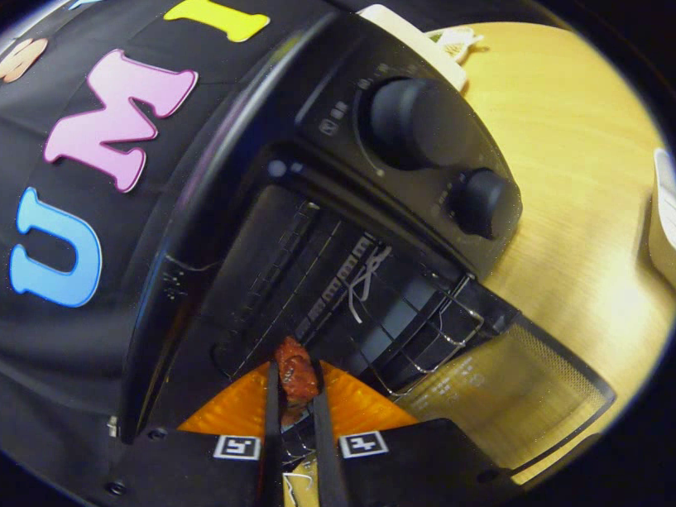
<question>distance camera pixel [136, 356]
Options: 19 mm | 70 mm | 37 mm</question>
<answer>70 mm</answer>
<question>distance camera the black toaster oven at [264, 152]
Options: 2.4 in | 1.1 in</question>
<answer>2.4 in</answer>
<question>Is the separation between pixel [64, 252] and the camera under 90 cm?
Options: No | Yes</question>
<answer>Yes</answer>
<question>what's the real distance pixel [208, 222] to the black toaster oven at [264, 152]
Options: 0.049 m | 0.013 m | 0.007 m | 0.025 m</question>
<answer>0.025 m</answer>
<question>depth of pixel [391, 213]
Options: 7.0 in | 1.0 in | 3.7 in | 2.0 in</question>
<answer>3.7 in</answer>
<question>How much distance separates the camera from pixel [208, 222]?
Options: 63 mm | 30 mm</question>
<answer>63 mm</answer>
